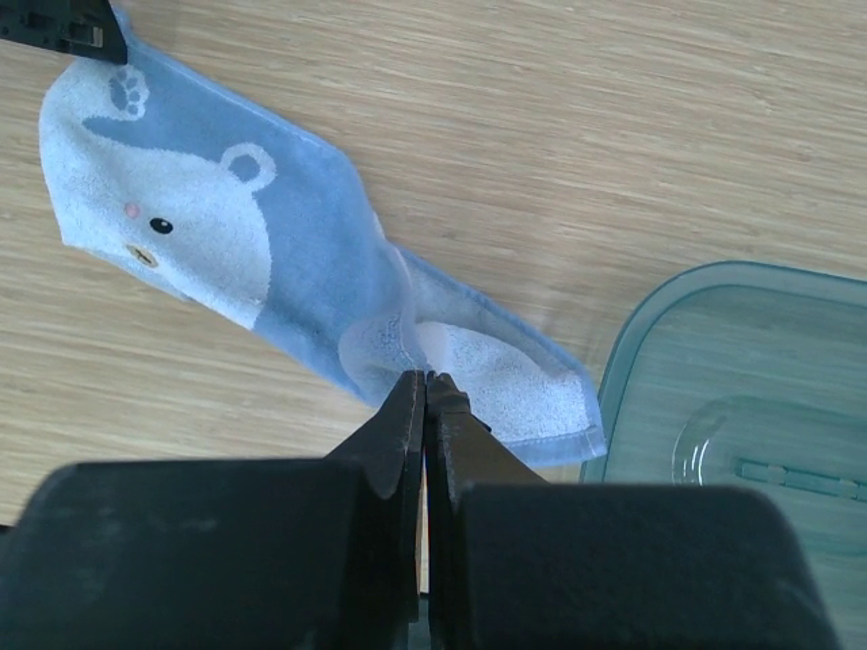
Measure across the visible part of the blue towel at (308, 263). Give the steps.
Real size ≈ 41.4 cm
Edges: (46, 98), (603, 450)
Size in the image = sqrt((603 - 46)^2 + (450 - 98)^2) = 659 px
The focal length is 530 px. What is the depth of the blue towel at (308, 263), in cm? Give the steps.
Depth = focal length * real size / size in the image = 530 * 41.4 / 659 = 33.3 cm
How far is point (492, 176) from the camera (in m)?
0.37
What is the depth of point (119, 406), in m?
0.36
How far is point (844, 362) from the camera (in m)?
0.37
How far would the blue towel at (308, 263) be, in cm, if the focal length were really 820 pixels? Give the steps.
Depth = focal length * real size / size in the image = 820 * 41.4 / 659 = 51.5 cm
